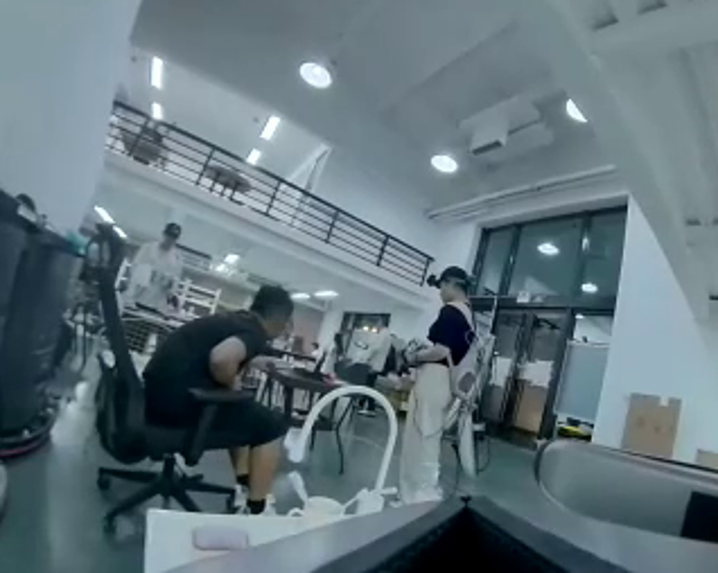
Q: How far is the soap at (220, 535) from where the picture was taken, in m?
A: approximately 0.552 metres
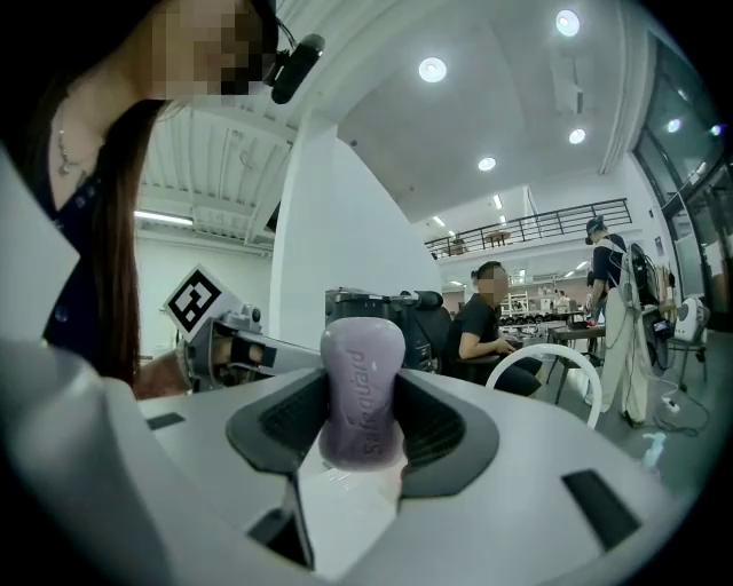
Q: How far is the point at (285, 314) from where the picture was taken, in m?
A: approximately 0.739 metres
